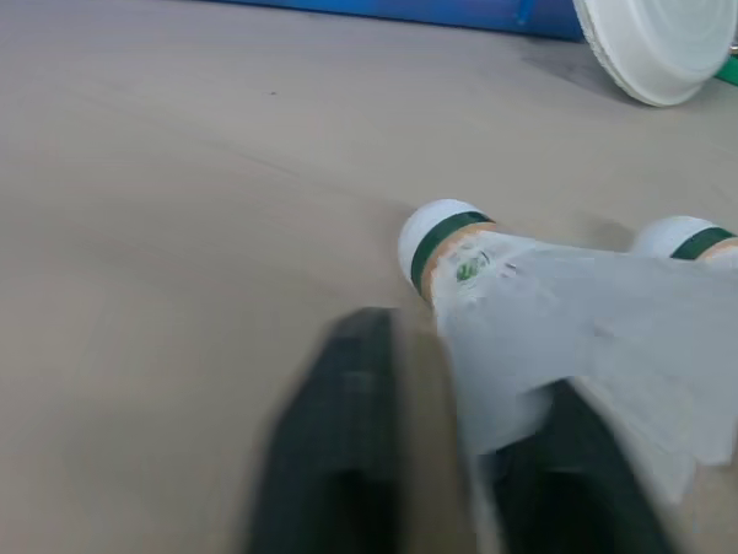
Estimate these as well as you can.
Depth comparison of point (671,494) and point (662,42): the farther is point (662,42).
Seen from the camera, point (93,437) lies at a depth of 9 cm.
A straight line from point (671,494) to point (353,186) would be 12 cm long.
Point (608,211) appears at a camera distance of 16 cm.
Between point (353,186) and point (32,359), the nearer to the camera turns out to be point (32,359).
